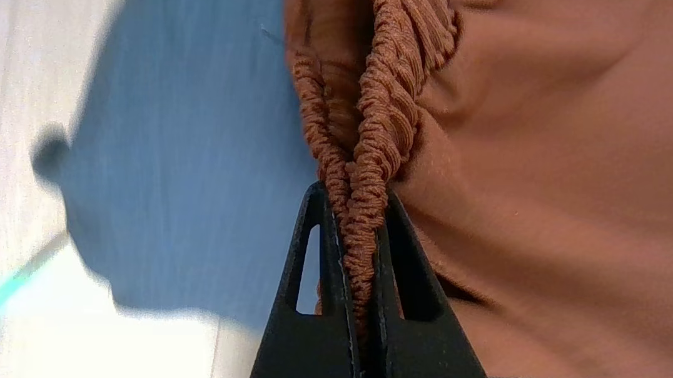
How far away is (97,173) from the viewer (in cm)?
19.7

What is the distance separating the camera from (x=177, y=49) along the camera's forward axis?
0.580ft

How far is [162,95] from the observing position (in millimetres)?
184

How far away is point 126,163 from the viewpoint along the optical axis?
0.195 metres

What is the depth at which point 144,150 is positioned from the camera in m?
0.194

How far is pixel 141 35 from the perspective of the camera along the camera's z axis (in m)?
0.176
